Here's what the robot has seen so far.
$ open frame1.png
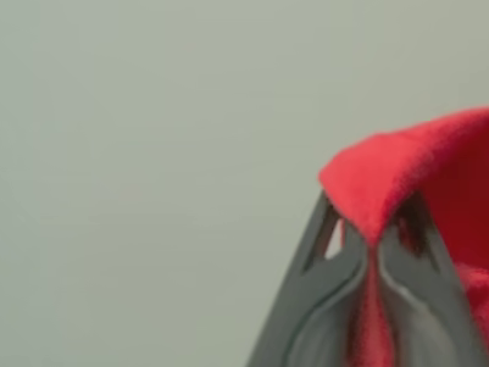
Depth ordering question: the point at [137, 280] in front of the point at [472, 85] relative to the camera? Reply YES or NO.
YES.

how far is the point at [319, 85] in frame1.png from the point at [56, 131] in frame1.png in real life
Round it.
My estimate is 0.23 m.

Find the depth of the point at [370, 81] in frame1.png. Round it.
I'd say 0.57 m.

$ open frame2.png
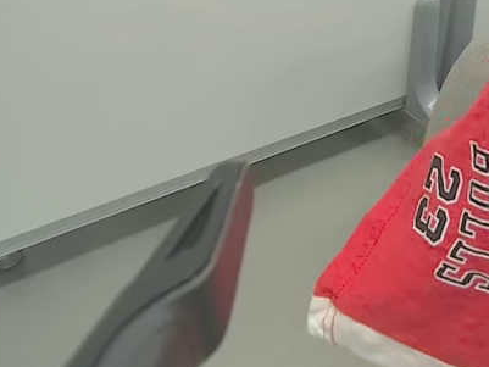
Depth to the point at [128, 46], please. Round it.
The camera is 0.62 m from the point at [128, 46].

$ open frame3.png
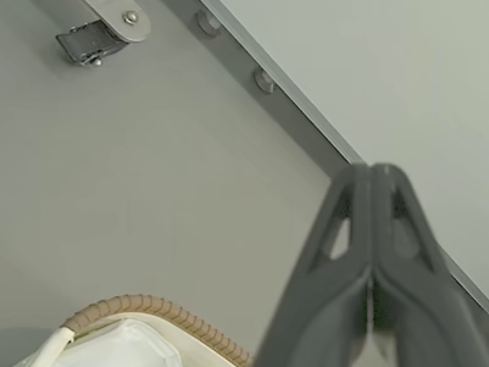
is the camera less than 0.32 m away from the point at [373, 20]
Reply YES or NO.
NO.

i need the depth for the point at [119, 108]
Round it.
Depth: 0.66 m.

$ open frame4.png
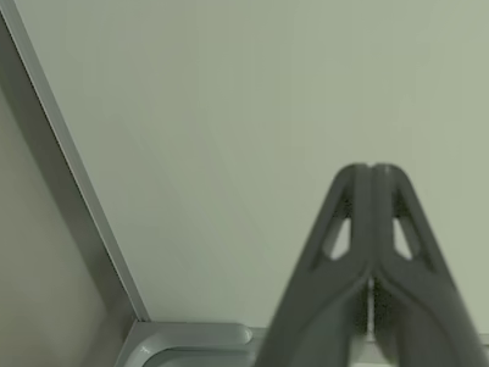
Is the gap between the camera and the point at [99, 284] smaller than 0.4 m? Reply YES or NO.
NO.

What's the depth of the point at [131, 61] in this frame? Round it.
That's 0.69 m.

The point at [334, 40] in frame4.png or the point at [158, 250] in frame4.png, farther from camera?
The point at [158, 250] in frame4.png is further.

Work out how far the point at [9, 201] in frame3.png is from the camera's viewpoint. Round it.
Looks like 0.55 m.

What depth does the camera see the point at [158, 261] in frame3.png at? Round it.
0.62 m.

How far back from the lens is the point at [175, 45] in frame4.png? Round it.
About 0.66 m.

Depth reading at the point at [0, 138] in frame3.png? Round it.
It's roughly 0.56 m from the lens.

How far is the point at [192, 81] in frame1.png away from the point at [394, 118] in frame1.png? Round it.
Close to 0.20 m.

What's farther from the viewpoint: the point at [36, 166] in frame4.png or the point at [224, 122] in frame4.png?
The point at [36, 166] in frame4.png is the more distant one.

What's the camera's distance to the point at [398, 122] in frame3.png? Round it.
0.72 m from the camera.

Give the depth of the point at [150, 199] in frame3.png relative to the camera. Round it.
Estimated at 0.64 m.

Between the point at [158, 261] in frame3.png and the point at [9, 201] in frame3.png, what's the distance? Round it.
0.15 m or so.

